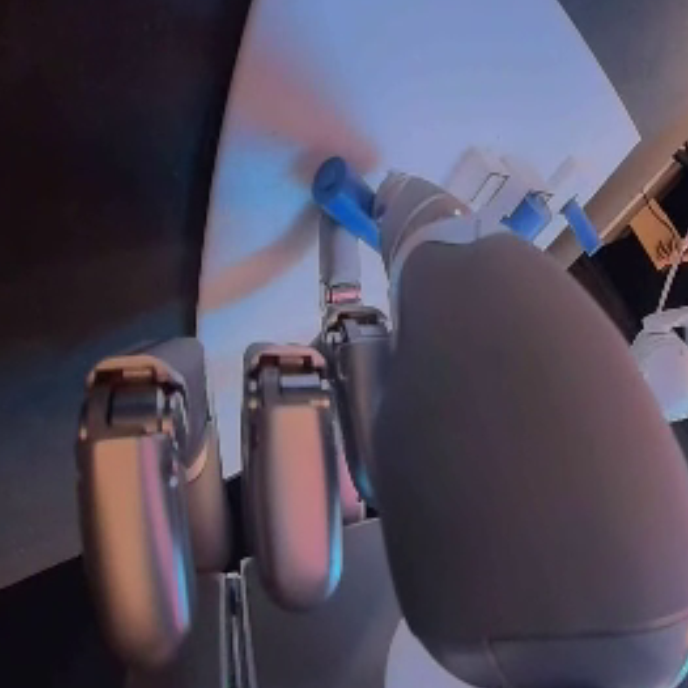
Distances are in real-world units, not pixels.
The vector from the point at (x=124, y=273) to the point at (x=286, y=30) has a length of 0.080m.
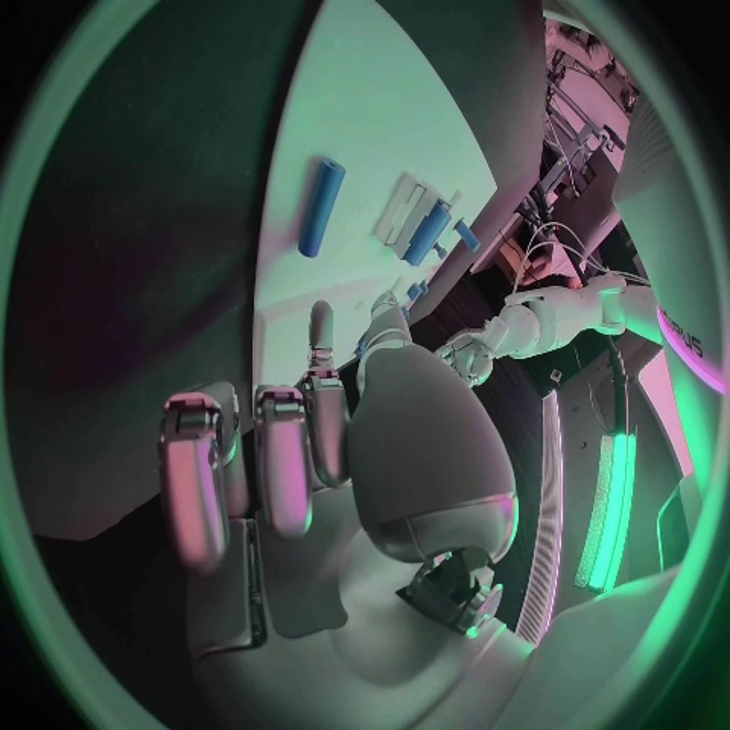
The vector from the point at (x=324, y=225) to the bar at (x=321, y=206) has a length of 0.012m.
